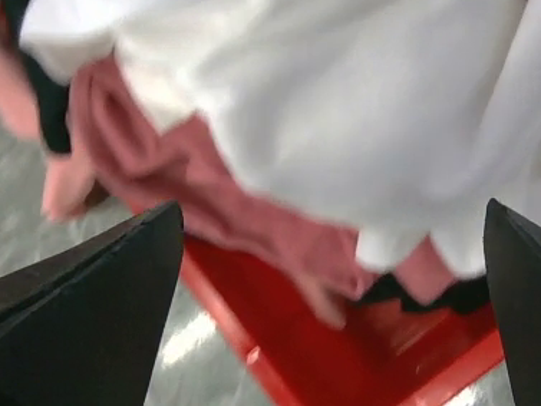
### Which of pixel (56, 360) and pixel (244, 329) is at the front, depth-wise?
pixel (56, 360)

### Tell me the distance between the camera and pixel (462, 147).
166 mm

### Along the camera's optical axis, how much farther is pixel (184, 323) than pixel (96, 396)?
291 mm

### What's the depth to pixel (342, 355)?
323 mm

